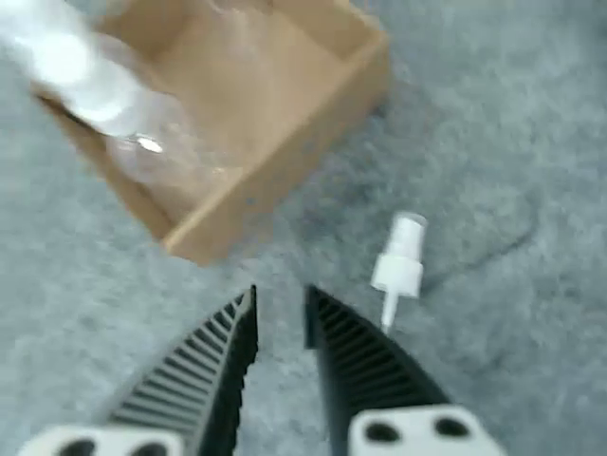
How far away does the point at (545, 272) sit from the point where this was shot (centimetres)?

~20 cm

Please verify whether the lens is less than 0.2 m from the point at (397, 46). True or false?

false

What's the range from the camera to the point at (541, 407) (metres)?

~0.19 m

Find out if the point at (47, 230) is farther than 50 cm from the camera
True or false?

false

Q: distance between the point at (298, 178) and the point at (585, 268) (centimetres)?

~15 cm

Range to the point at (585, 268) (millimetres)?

~198 mm

